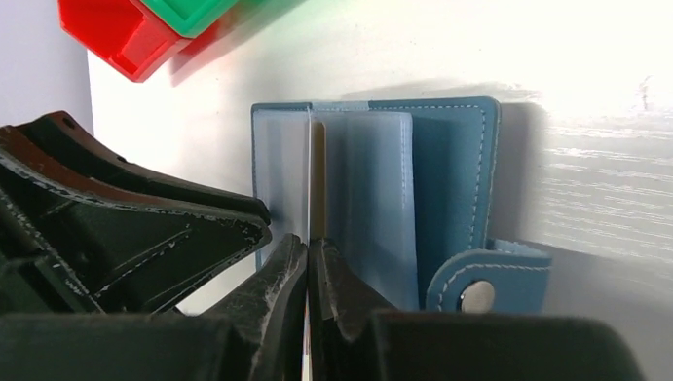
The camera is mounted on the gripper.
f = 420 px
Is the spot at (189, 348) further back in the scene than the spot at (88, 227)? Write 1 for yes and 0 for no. 0
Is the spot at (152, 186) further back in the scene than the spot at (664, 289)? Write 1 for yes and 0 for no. 1
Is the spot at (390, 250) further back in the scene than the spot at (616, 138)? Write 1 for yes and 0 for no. 1
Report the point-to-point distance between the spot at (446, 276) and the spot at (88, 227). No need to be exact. 15 cm
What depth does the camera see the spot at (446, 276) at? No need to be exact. 10 cm
